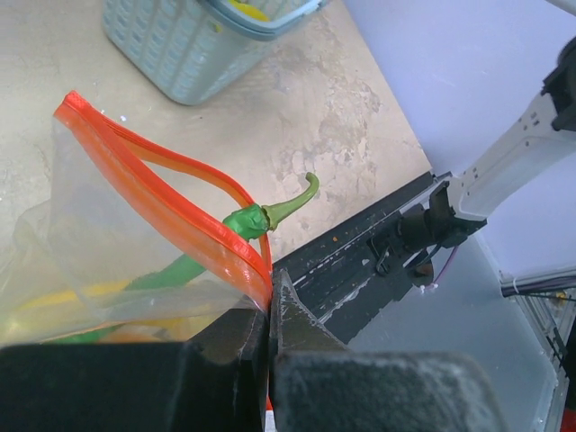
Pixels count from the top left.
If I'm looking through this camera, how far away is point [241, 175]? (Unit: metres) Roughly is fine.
approximately 0.47 metres
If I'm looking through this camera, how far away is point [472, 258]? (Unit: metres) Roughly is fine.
approximately 0.77 metres
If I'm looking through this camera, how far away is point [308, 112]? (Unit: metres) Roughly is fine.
approximately 0.60 metres
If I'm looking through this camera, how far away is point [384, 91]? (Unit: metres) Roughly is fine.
approximately 0.80 metres
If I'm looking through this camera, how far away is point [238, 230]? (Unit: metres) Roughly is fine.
approximately 0.20 metres
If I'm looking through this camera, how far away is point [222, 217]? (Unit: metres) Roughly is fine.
approximately 0.44 metres
